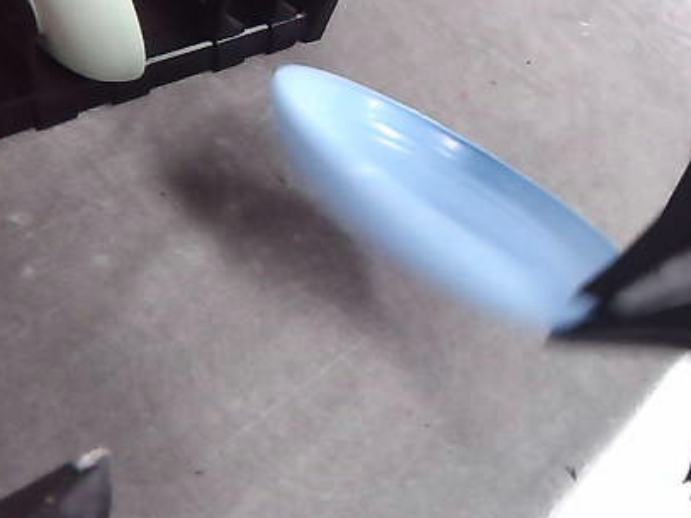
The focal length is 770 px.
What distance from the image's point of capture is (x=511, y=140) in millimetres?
586

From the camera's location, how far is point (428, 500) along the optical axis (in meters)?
0.41

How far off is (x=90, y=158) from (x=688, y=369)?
1.371 ft

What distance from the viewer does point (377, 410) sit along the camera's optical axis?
423 millimetres

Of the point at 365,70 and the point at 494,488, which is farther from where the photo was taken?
the point at 365,70

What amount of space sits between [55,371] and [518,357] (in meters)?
0.27

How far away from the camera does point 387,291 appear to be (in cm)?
46.5

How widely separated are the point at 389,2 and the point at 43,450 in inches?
16.60

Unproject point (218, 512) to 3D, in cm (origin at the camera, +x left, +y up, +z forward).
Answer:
(6.0, -12.0, 36.7)

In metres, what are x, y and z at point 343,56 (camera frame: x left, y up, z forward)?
(0.001, 0.145, 0.561)

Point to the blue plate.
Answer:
(423,201)

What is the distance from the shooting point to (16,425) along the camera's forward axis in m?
0.36

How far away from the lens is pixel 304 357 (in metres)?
0.42

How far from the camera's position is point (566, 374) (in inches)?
19.22

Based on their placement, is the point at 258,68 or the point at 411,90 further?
the point at 411,90

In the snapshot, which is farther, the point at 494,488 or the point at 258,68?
the point at 258,68

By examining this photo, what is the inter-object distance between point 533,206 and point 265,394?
17.1 cm

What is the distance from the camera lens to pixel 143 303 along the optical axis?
0.41 meters
